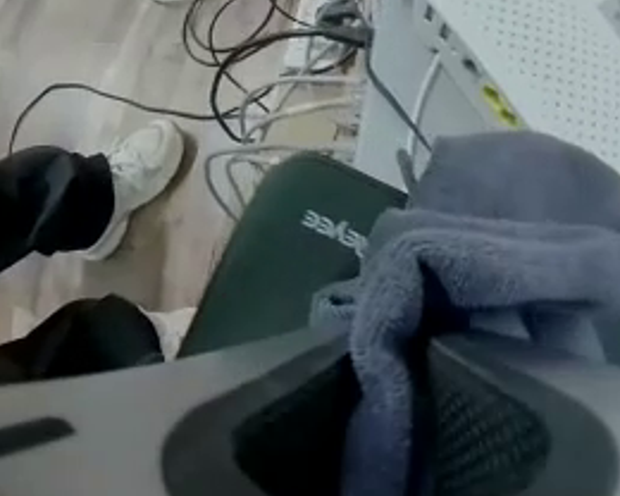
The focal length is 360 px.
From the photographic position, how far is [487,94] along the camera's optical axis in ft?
0.461

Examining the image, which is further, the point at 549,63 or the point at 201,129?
the point at 201,129

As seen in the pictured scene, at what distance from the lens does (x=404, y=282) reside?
90mm

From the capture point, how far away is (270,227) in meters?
0.133

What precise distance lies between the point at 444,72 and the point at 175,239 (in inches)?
22.34

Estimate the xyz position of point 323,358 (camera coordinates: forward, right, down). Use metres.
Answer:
(0.091, 0.003, 0.027)

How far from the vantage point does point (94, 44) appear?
0.690 m

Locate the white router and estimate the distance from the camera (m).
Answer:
[575,48], 0.117 m

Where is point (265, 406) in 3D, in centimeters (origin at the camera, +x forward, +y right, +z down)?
(7.3, -0.9, 3.1)

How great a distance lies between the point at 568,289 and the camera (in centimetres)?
8.6

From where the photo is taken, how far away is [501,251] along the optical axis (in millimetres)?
83

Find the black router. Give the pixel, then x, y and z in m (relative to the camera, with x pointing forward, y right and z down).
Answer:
(311,232), at (0.130, 0.000, -0.005)

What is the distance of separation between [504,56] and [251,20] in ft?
2.017

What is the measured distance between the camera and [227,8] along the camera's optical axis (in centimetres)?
61.0

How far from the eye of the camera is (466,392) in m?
0.084

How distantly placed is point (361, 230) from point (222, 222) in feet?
1.697

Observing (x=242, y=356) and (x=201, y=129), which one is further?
(x=201, y=129)

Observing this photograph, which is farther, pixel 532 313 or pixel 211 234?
pixel 211 234

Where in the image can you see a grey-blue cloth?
(509, 227)

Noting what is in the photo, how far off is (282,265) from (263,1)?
66.0cm
